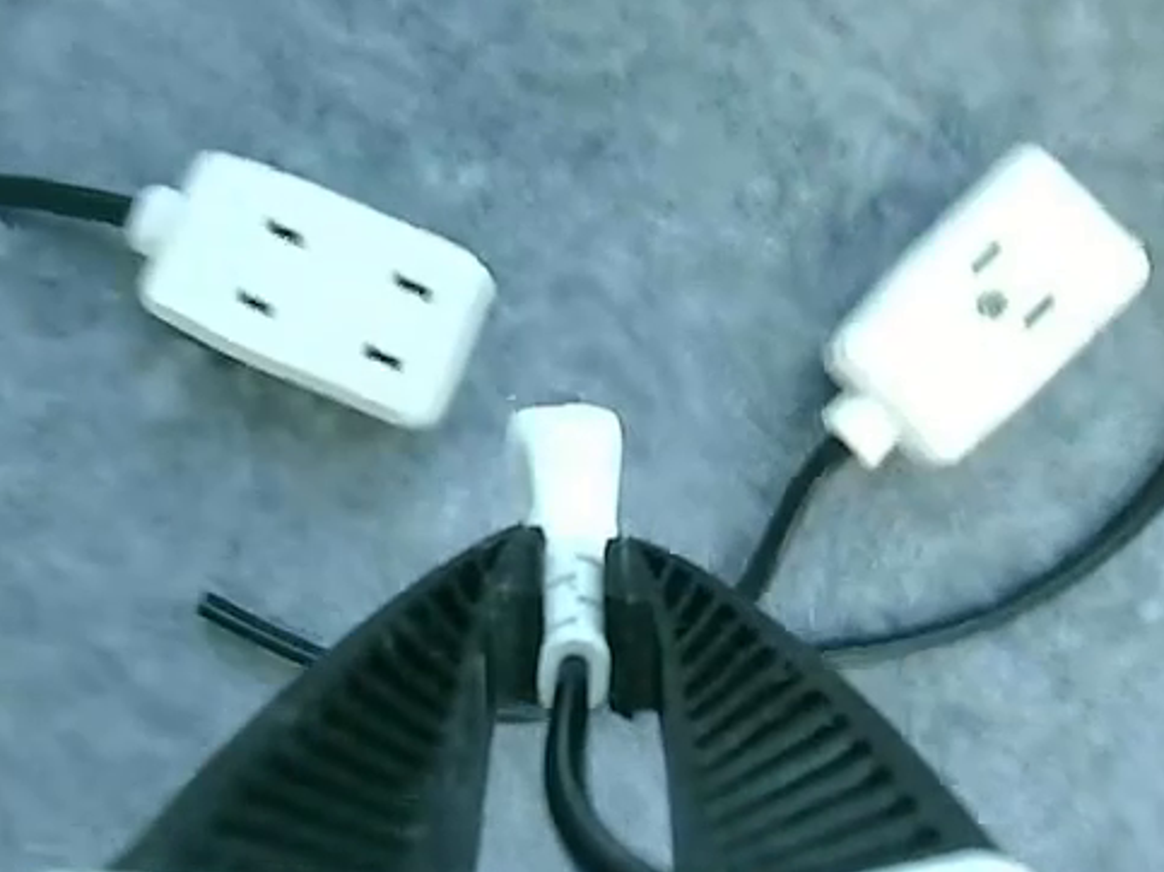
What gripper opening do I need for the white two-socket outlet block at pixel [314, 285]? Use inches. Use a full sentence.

Measured across, the white two-socket outlet block at pixel [314, 285] comes to 1.2 inches.

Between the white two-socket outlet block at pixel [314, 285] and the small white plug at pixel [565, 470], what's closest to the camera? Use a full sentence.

Between the small white plug at pixel [565, 470] and the white two-socket outlet block at pixel [314, 285], the nearer to the camera turns out to be the small white plug.

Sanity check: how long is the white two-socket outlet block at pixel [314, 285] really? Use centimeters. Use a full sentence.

Along its longest axis, the white two-socket outlet block at pixel [314, 285] measures 5.9 centimeters.

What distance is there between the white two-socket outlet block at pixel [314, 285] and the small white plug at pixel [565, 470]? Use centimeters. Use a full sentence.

The direct distance between the white two-socket outlet block at pixel [314, 285] and the small white plug at pixel [565, 470] works out to 5.9 centimeters.

